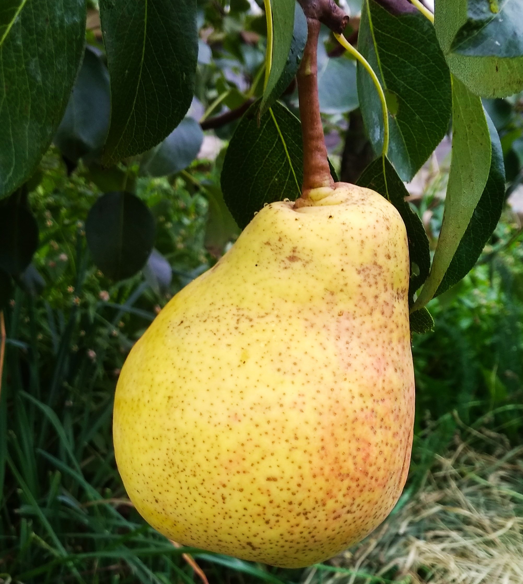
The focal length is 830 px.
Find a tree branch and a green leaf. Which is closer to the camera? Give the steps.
Tree branch: at (227, 116), depth ≈ 36.1 cm
Green leaf: at (460, 181), depth ≈ 20.7 cm
Comparison: 20.7 < 36.1
Answer: green leaf
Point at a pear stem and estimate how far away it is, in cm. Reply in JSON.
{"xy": [312, 116], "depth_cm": 20.8}
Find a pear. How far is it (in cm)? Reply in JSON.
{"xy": [277, 387], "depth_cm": 18.8}
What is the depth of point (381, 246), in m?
0.211
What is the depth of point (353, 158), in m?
0.425
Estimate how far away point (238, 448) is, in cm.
18.6
